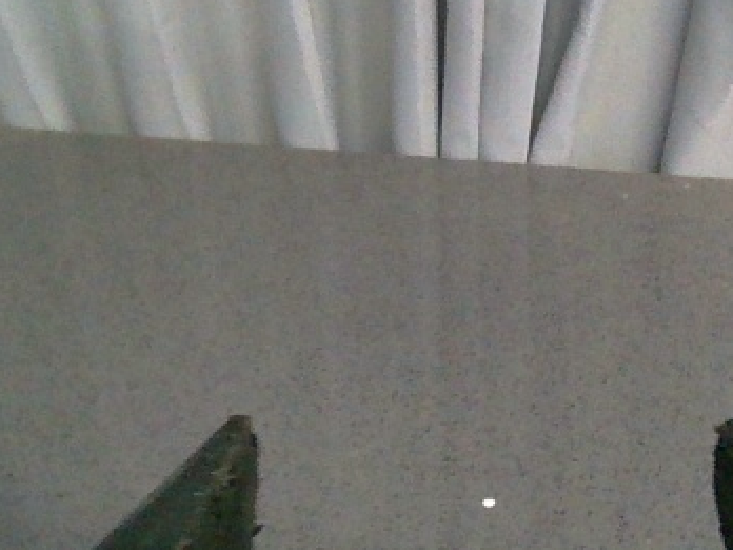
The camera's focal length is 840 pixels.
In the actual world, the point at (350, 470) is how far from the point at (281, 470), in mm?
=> My estimate is 34 millimeters.
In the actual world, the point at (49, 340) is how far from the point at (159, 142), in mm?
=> My estimate is 287 millimeters.
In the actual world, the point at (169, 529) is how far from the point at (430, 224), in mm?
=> My estimate is 529 millimeters.
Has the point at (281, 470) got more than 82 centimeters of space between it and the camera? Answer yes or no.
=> No
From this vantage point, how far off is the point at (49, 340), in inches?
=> 20.5 inches from the camera.
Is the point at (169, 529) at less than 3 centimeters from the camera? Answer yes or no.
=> No
